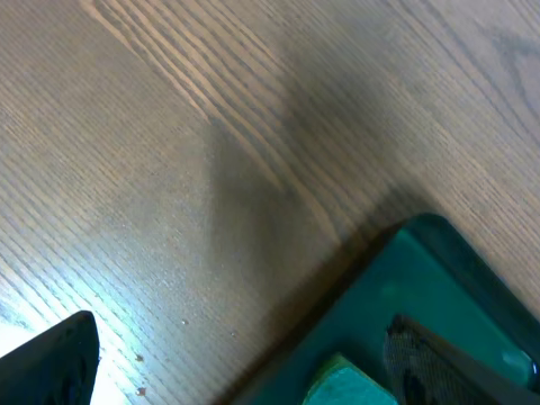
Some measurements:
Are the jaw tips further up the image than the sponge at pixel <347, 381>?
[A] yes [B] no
[A]
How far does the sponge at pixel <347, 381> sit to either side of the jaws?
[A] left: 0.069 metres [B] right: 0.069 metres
[B]
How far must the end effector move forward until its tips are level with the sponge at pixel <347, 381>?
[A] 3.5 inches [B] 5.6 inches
[A]
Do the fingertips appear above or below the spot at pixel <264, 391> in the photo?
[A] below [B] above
[B]
